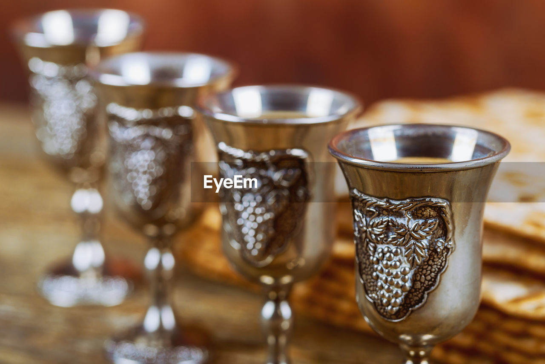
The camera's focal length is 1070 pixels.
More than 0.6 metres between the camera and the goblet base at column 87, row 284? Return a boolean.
False
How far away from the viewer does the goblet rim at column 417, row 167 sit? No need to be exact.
0.30 metres.
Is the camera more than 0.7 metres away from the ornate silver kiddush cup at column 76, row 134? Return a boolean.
False
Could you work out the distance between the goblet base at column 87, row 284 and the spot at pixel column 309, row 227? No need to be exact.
0.15 metres.
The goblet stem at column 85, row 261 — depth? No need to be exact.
0.49 metres.
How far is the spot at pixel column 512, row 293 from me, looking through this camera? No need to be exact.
0.37 metres.
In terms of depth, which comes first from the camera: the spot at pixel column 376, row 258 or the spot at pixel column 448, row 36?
The spot at pixel column 376, row 258.
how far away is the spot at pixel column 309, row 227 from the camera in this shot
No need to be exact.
0.35 metres.
